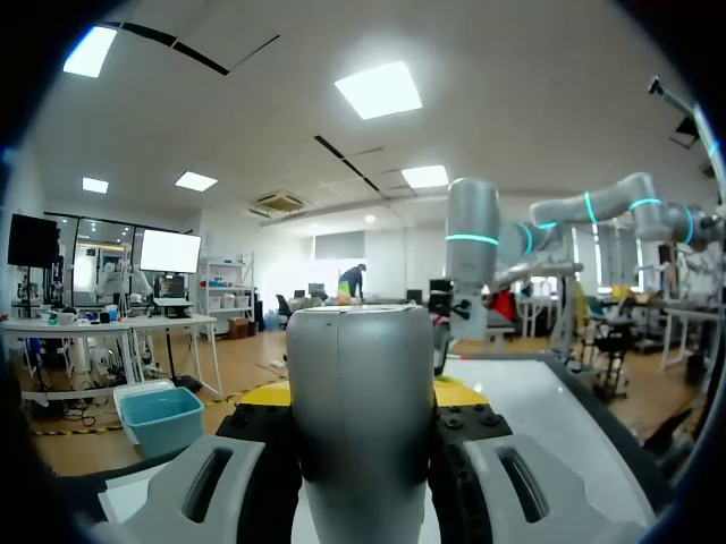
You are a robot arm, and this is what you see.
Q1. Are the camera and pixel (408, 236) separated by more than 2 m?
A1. Yep.

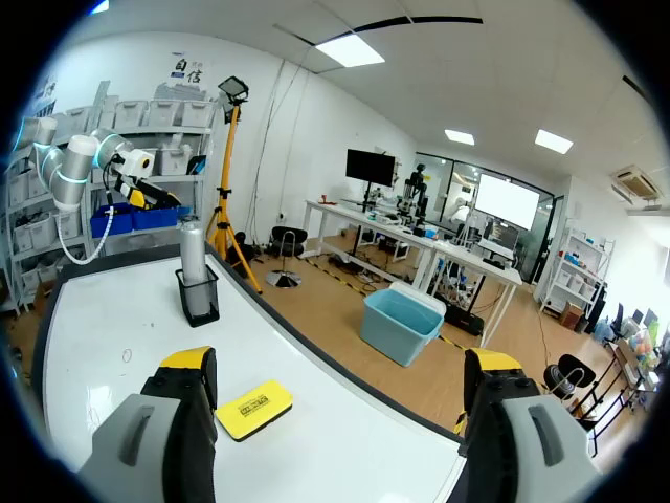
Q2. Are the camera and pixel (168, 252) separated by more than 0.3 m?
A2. Yep.

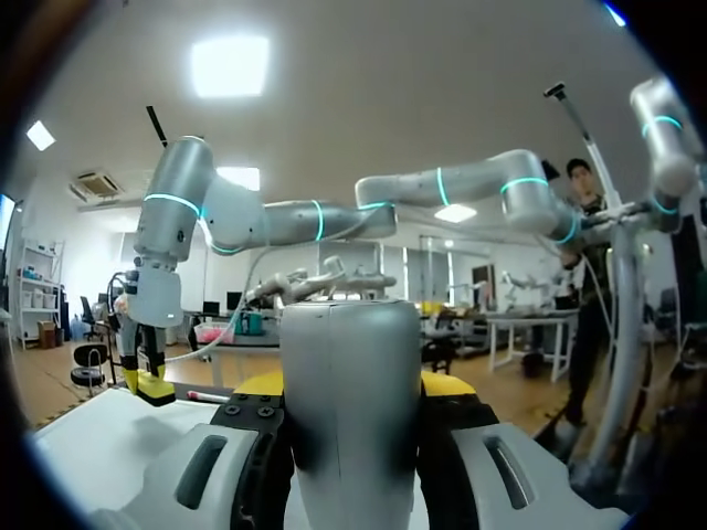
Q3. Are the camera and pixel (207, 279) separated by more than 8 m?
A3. Nope.

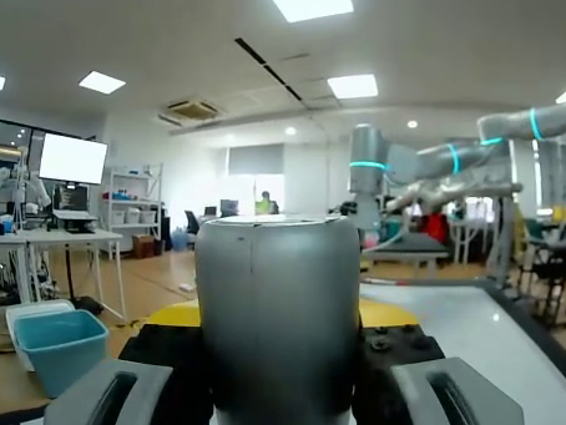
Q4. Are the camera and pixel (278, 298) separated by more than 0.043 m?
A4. Yep.

